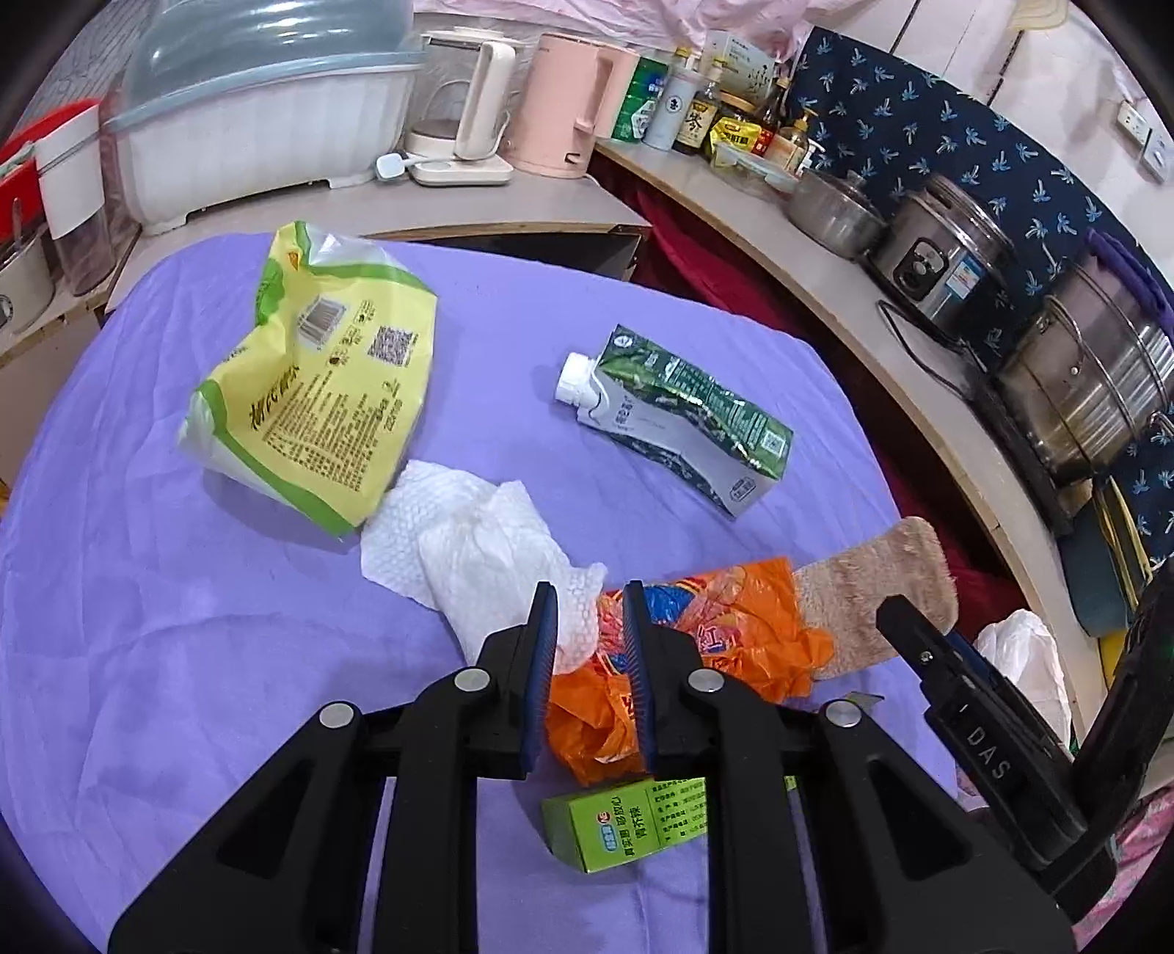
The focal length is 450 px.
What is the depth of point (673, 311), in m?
0.373
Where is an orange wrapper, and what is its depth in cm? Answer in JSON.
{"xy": [703, 624], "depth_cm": 20.1}
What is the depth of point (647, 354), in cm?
23.6
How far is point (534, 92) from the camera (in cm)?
48.6
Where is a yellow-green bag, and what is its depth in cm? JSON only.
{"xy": [315, 395], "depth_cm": 17.0}
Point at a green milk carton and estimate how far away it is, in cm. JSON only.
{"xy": [683, 418], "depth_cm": 23.2}
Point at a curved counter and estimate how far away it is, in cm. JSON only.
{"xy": [806, 242], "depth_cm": 61.6}
